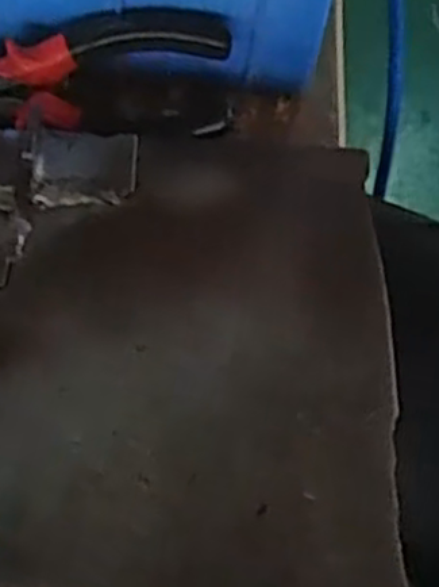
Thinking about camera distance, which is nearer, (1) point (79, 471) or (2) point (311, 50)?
(1) point (79, 471)

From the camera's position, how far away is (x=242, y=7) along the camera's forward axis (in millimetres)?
371

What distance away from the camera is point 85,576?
0.288 meters

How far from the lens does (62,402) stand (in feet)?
1.037

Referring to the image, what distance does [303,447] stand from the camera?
31.8cm

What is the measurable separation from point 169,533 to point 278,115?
0.193 metres

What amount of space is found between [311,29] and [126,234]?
110 millimetres

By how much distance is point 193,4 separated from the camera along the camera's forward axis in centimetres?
37.2

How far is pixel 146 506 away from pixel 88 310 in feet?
0.237

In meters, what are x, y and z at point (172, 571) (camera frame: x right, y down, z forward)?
(-0.014, 0.083, 0.291)

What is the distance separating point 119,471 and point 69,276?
74 mm

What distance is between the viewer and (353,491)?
1.023 ft

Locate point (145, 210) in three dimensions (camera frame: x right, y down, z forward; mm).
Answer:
(-28, -31, 359)

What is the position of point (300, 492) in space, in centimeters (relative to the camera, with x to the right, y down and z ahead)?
(2.6, 6.3, 31.0)

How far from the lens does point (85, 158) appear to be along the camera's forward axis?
0.364 meters

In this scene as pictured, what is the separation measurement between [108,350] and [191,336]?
2.9cm

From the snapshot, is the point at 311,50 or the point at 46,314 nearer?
the point at 46,314

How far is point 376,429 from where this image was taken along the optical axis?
324 mm

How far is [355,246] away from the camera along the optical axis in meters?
0.357

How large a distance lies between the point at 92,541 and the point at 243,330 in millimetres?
89
